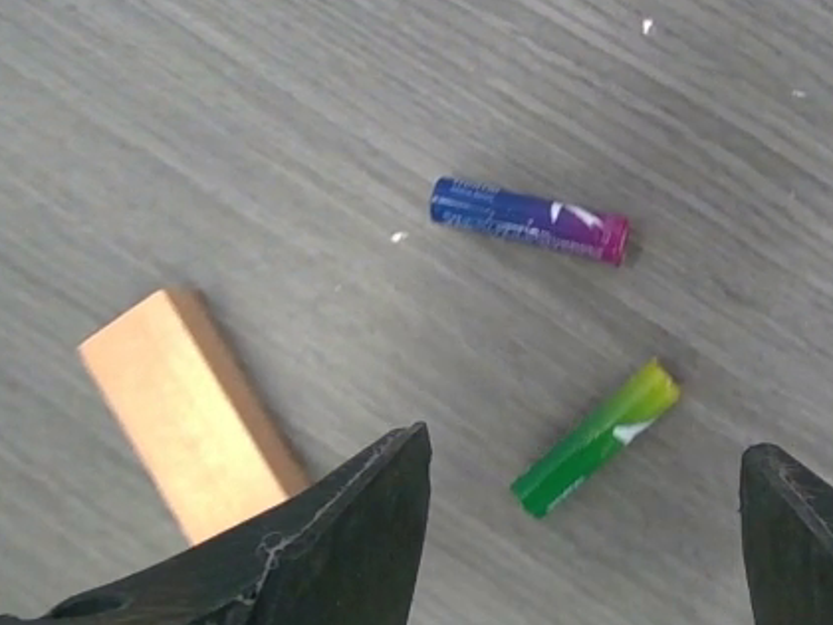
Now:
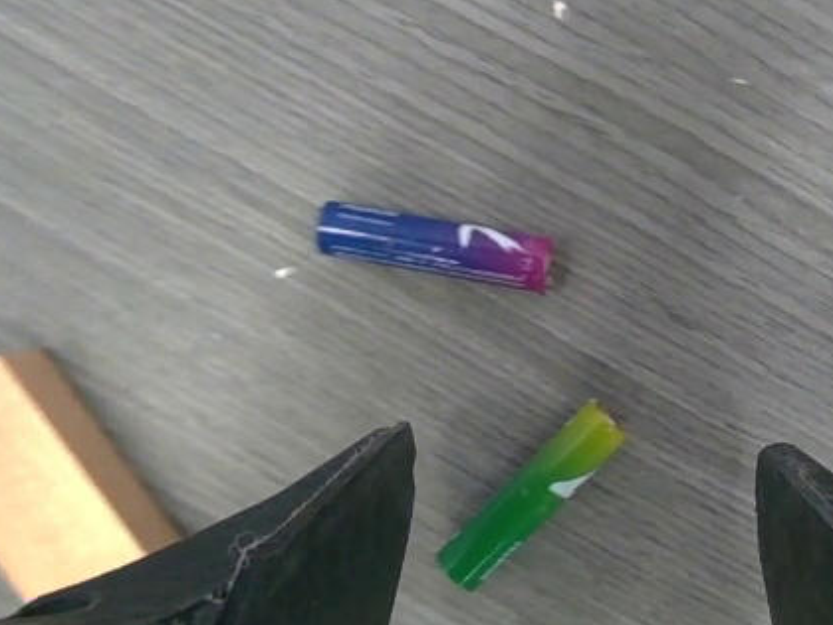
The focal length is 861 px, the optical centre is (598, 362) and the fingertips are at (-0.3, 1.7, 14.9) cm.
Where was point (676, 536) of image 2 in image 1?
[720, 487]
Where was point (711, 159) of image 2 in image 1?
[769, 159]
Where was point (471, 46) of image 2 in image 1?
[569, 54]
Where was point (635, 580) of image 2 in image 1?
[681, 523]
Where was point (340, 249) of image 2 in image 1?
[448, 217]
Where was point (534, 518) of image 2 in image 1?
[596, 459]
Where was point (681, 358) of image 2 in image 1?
[733, 329]
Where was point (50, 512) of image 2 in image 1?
[192, 423]
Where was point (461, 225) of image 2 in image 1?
[552, 203]
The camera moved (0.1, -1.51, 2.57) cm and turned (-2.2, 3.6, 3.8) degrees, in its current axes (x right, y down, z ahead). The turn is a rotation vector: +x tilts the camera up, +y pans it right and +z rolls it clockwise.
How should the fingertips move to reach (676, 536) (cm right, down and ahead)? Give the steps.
In image 1: (720, 487)
Lens distortion: small
With the camera's turn undone = (720, 487) rotated by (2.2, -3.6, -3.8) degrees = (672, 446)
Disparity in y = 446 - 536 = -90 px
Pixels from centre = 446 - 362 = 84 px
Depth = (focal length · move down - pixels from centre · move ahead) / disparity = (861 · (-1.51) - 84 · 2.57) / (-90) = (-1300.11 - 215.88) / (-90) = -1515.99 / (-90) = 16.8 cm
Right of the camera = (x - centre x) · depth / focal length = (676 - 598) · 16.8 / 861 = 1.5 cm
Down from the camera = (y - centre y) · depth / focal length = (536 - 362) · 16.8 / 861 = 3.4 cm
From the fingertips = (right, down, depth) - fingertips = (1.5, 3.4, 16.8) - (-0.3, 1.7, 14.9) = (1.8, 1.7, 1.9) cm
Would closing now pinch that exact spot? no
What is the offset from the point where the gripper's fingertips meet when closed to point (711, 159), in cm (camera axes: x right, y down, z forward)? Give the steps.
In image 1: (769, 159)
Lens distortion: small
With the camera's turn undone = (769, 159) rotated by (2.2, -3.6, -3.8) degrees = (700, 117)
Disparity in y = 117 - 159 = -42 px
Pixels from centre = 117 - 362 = -245 px
Depth = (focal length · move down - pixels from centre · move ahead) / disparity = (861 · (-1.51) - (-245) · 2.57) / (-42) = (-1300.11 - (-629.65)) / (-42) = -670.46 / (-42) = 16.0 cm
Right of the camera = (x - centre x) · depth / focal length = (711 - 598) · 16.0 / 861 = 2.1 cm
Down from the camera = (y - centre y) · depth / focal length = (159 - 362) · 16.0 / 861 = -3.8 cm
From the fingertips = (right, down, depth) - fingertips = (2.1, -3.8, 16.0) - (-0.3, 1.7, 14.9) = (2.4, -5.5, 1.1) cm
Would closing now pinch that exact spot? no
